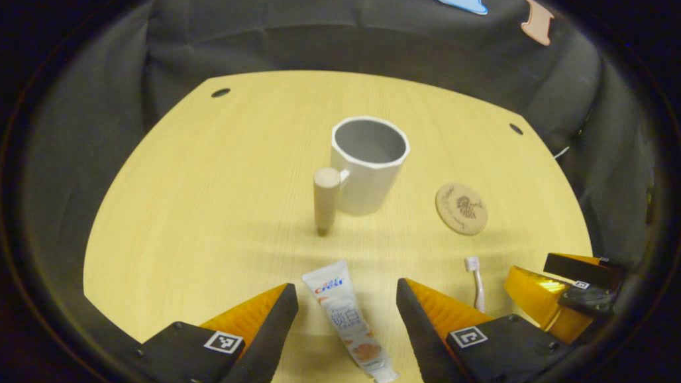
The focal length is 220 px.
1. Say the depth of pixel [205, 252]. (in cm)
about 20.0 cm
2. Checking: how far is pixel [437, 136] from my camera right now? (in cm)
about 37.3 cm
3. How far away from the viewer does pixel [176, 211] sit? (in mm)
about 227 mm
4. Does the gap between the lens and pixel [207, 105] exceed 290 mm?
yes
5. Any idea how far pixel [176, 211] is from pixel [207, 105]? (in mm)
about 344 mm
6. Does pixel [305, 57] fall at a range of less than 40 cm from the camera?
no
